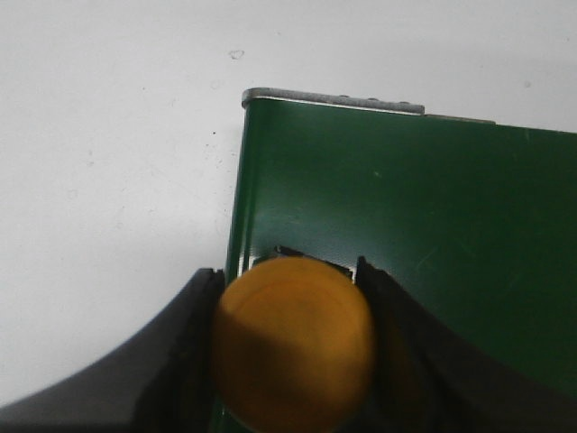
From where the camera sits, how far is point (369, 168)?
0.19 m

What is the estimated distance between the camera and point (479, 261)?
0.621ft

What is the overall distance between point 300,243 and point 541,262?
10.2 cm

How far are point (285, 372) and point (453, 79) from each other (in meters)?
0.24

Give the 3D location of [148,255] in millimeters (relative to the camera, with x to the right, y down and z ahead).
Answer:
(-79, 32, 250)

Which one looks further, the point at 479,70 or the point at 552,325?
the point at 479,70

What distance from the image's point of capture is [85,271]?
0.810 feet

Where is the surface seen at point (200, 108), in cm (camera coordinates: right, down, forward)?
(-5.3, -5.3, 26.6)

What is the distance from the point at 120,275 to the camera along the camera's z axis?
247 millimetres

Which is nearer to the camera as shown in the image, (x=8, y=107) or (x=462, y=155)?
(x=462, y=155)

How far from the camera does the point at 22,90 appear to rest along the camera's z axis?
262 mm

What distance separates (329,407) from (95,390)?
0.05m

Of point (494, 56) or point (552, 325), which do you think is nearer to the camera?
point (552, 325)

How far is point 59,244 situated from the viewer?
0.816ft

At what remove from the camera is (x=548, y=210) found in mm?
194

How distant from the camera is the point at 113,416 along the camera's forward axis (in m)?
0.05

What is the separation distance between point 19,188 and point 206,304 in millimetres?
210
